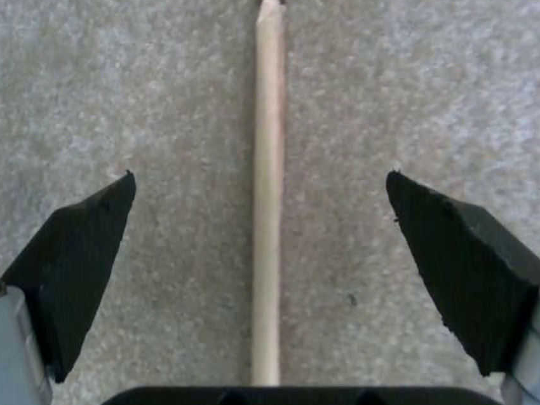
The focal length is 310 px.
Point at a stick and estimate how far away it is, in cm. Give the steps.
Location: (267, 178)
Edges: (253, 177), (283, 177)
Size in pixels = 283 - 253 = 30 px
Real size: about 1.7 cm
Depth = focal length * real size / size in pixels = 310 * 1.7 / 30 = 17.6 cm
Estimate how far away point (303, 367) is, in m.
0.160
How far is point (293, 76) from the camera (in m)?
0.193
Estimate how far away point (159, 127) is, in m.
0.193
